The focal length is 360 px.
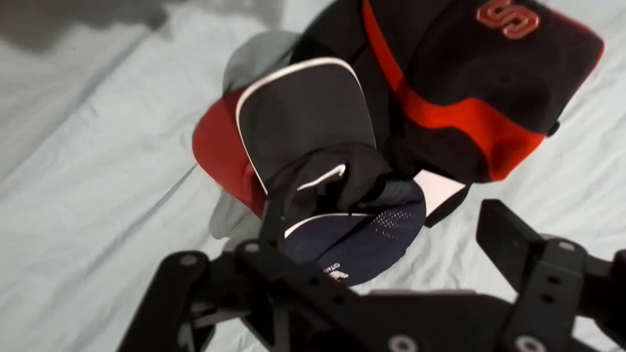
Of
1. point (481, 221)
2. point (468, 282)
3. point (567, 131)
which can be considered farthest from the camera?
point (468, 282)

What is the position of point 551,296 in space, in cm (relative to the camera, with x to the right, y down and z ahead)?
(5.7, 2.9, 8.6)

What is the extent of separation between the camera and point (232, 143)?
1.229ft

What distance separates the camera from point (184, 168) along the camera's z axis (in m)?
0.415

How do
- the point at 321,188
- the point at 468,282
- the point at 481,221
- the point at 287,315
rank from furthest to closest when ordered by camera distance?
the point at 468,282, the point at 321,188, the point at 481,221, the point at 287,315

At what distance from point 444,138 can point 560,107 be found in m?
0.099

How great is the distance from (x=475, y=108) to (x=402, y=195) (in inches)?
4.45

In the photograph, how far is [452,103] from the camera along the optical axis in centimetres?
31.4

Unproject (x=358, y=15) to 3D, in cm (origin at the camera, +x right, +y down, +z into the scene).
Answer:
(4.1, -15.3, 34.0)

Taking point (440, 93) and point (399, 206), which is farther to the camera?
point (399, 206)

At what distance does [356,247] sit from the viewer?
0.387 metres

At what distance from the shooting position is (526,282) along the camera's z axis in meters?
0.092

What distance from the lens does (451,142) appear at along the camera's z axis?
1.148ft

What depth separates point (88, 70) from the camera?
33.1 centimetres

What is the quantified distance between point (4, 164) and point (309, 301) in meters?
0.427

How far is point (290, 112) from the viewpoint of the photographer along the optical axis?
0.324m

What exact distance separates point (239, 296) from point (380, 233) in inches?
11.31

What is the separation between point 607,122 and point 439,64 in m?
0.342

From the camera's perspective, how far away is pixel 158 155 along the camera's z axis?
1.300ft

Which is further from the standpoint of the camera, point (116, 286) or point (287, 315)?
point (116, 286)

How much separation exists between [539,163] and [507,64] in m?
0.291

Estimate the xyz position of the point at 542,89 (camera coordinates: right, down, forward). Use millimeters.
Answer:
(167, -65, 263)

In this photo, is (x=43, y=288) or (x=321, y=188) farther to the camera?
(x=43, y=288)
